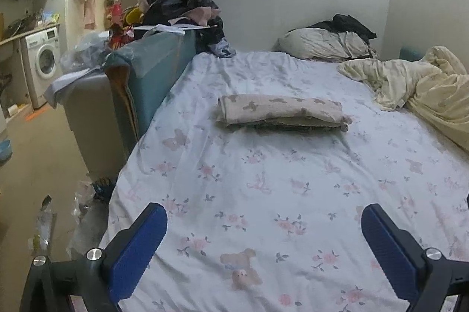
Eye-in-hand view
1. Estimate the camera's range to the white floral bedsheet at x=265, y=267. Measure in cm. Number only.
28.7
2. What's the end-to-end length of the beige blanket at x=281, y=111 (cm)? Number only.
34.0
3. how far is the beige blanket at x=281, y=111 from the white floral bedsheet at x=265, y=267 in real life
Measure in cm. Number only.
37.4
